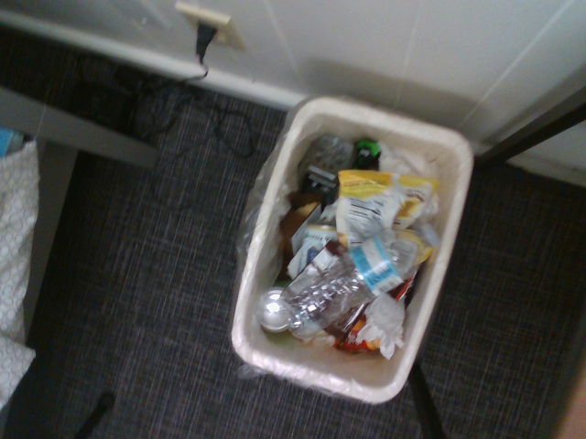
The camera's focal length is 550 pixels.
**Question:** Which object, the bottle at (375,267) or the trash bin at (369,379), has the smaller real-world dimensions?
[A] the bottle [B] the trash bin
**Answer:** A

**Question:** In the image, does the bottle appear up or down from the trash bin at (369,379)?
[A] up [B] down
**Answer:** A

